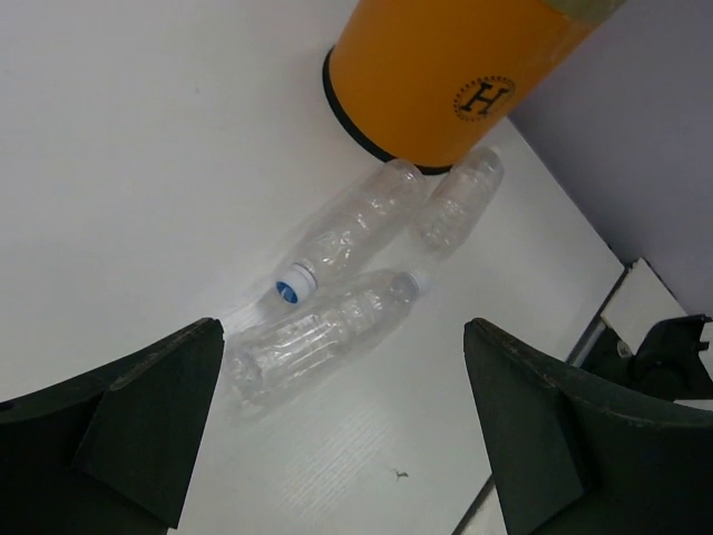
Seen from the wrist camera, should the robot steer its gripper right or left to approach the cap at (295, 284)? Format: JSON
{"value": "left"}
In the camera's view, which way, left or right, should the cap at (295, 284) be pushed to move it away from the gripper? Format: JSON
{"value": "left"}
